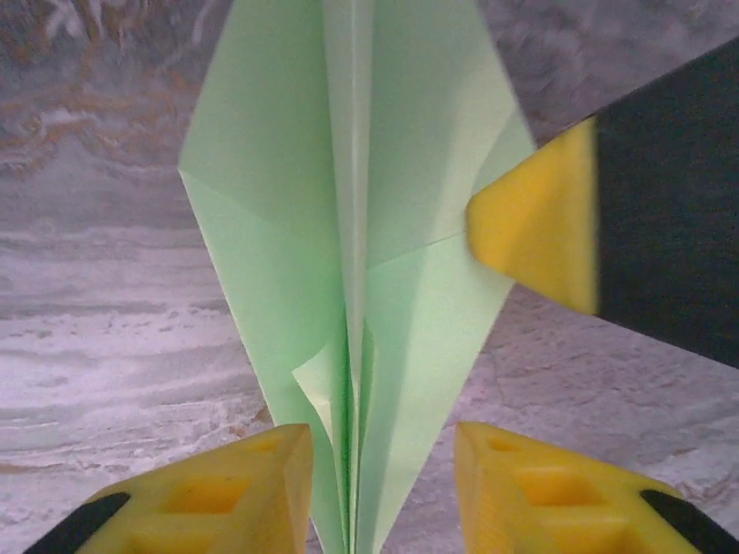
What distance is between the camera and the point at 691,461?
170 mm

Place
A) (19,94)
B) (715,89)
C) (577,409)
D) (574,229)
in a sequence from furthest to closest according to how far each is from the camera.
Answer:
(577,409)
(19,94)
(574,229)
(715,89)

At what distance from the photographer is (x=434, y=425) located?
119 mm

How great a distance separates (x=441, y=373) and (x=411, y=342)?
0.49 inches

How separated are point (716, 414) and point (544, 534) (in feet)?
0.534

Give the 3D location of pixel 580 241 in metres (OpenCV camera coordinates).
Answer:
(0.037, -0.006, 0.081)

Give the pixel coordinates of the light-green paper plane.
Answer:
(348, 208)

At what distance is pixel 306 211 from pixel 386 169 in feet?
0.067

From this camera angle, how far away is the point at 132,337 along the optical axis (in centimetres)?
11.7

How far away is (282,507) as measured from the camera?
2.72 inches

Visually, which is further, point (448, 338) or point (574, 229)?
point (448, 338)

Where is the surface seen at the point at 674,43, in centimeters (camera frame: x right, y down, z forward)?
(10.3, -8.0, 15.3)

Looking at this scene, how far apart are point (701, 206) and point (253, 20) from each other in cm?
9.2

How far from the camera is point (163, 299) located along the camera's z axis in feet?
0.387

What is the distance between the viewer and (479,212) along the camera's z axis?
105 mm

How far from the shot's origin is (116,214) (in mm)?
113

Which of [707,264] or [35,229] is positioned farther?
[35,229]

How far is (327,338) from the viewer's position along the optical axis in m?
0.108
